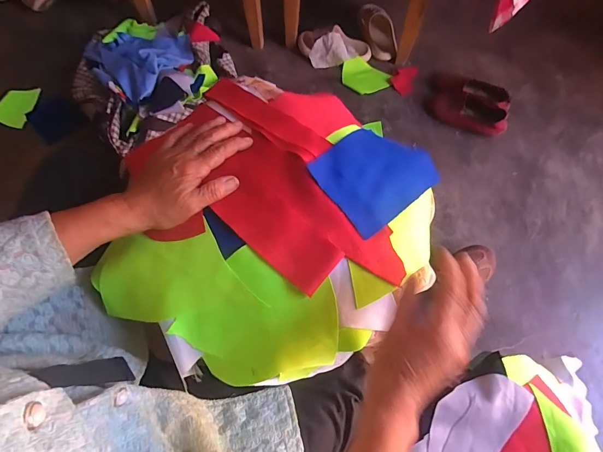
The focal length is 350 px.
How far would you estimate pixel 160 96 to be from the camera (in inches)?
35.86

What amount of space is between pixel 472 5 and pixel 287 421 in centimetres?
113.6

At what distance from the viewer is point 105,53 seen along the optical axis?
96.7 cm

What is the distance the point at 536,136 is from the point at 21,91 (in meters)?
1.444

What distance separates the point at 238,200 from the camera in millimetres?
390

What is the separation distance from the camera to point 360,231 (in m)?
0.385

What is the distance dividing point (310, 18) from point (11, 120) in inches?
36.21

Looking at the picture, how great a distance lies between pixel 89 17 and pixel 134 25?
28.3 cm

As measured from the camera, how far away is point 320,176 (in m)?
0.389

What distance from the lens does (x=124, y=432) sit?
1.061ft

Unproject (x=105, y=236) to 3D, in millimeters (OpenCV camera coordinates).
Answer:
(-200, 11, 363)

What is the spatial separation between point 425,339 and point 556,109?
1.193 meters

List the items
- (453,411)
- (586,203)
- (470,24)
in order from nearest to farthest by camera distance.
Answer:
(453,411)
(586,203)
(470,24)

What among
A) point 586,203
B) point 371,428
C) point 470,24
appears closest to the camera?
point 371,428

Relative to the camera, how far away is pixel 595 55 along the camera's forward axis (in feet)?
3.517

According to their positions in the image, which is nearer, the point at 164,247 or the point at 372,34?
the point at 164,247

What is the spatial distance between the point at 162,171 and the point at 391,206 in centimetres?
25.7

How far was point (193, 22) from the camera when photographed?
3.210 ft

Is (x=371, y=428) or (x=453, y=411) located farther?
(x=453, y=411)

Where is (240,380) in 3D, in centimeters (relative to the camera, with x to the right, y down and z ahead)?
(-6.8, 17.2, 39.5)

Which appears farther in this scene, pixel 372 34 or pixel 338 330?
pixel 372 34

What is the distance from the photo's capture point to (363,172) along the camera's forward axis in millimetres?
412

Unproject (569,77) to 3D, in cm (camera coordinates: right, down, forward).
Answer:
(84.3, -46.8, 111.6)
